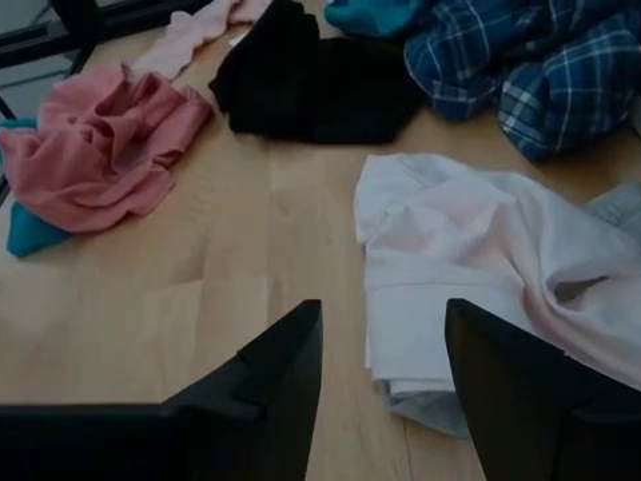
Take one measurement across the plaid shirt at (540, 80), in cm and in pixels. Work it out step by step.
True size: about 14.0 cm
Edge pixels: (415, 80), (636, 80)
Size in the image = 636 - 415 = 221 px
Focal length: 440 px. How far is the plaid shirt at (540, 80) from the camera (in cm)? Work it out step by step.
Depth = focal length * true size / size in the image = 440 * 14.0 / 221 = 27.9 cm
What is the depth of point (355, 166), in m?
0.32
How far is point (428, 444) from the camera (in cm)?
19.0
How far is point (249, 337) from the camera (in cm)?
24.5
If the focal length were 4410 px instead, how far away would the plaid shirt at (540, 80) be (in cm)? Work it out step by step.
Depth = focal length * true size / size in the image = 4410 * 14.0 / 221 = 279.4 cm
